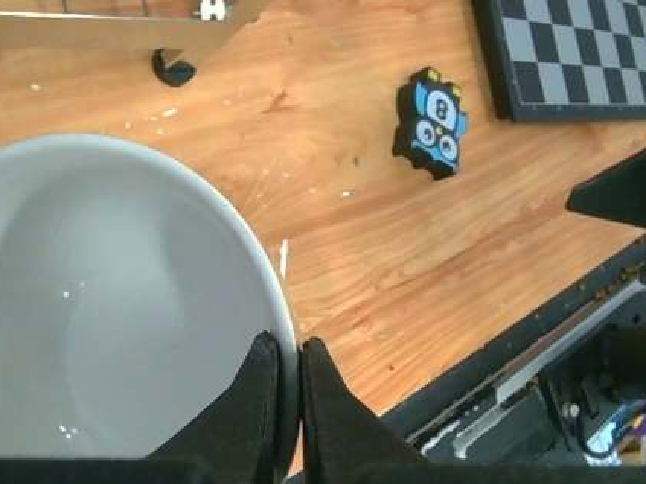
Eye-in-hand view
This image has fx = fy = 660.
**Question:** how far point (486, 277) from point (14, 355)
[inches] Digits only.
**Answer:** 14.9

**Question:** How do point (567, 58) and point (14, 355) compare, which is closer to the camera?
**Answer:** point (14, 355)

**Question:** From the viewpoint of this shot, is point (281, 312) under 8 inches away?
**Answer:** Yes.

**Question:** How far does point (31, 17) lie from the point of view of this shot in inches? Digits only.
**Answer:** 9.7

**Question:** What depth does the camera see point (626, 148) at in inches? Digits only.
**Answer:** 26.4

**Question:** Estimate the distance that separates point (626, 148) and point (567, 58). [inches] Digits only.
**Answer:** 5.6

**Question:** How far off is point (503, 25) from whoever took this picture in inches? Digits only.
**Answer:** 20.9

